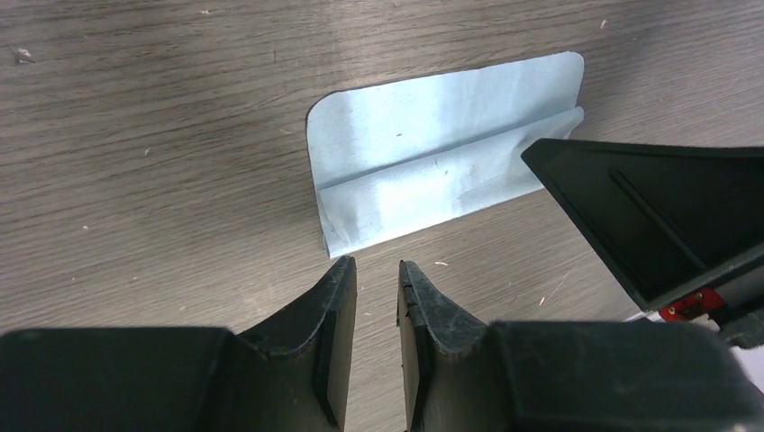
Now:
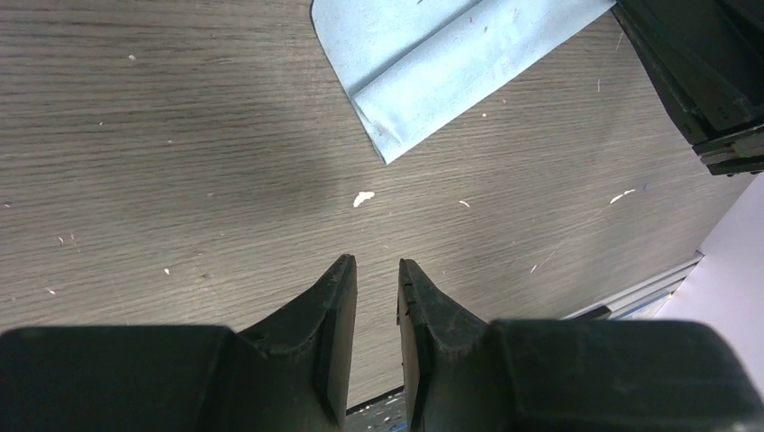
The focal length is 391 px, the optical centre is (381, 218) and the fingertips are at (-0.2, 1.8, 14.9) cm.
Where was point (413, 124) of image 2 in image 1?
[365, 231]
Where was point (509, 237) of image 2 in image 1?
[503, 280]
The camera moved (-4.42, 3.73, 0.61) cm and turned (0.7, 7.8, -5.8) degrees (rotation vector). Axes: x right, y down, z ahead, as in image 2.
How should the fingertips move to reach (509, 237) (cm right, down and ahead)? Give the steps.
In image 1: (503, 280)
Lens distortion: small
Corrected for the turn = (503, 280) rotated by (-0.7, -7.8, 5.8) degrees = (440, 292)
Disparity in x = 440 - 509 = -69 px
Pixels from centre = 440 - 381 = 59 px
Depth = (focal length * move right - pixels from centre * move ahead) / disparity = (391 * (-4.42) - 59 * 0.61) / (-69) = (-1728.22 - 35.99) / (-69) = -1764.21 / (-69) = 25.6 cm
Right of the camera = (x - centre x) * depth / focal length = (509 - 381) * 25.6 / 391 = 8.4 cm
Down from the camera = (y - centre y) * depth / focal length = (237 - 218) * 25.6 / 391 = 1.2 cm
Offset = (right, down, depth) - fingertips = (8.4, 1.2, 25.6) - (-0.2, 1.8, 14.9) = (8.6, -0.6, 10.7) cm
Between the fingers? no
